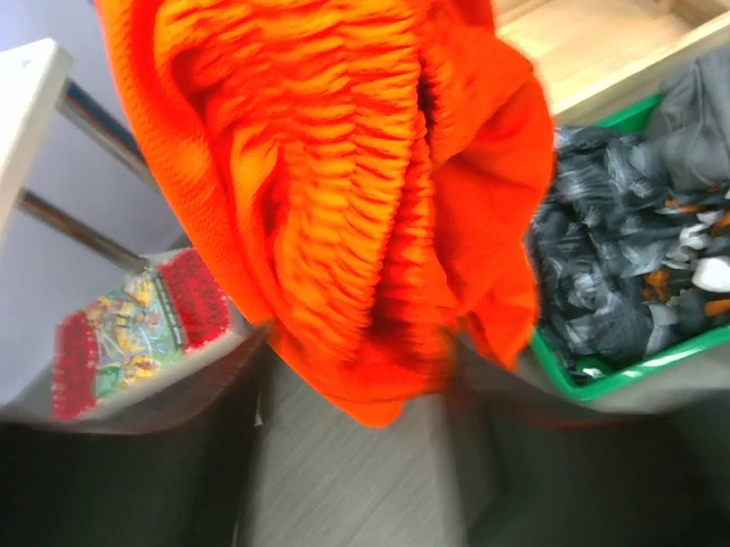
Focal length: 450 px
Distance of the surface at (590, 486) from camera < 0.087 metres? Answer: Yes
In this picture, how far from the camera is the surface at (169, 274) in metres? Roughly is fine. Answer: 0.47 metres
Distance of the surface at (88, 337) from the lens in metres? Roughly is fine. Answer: 0.46 metres
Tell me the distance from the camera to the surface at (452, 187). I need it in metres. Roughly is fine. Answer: 0.15 metres
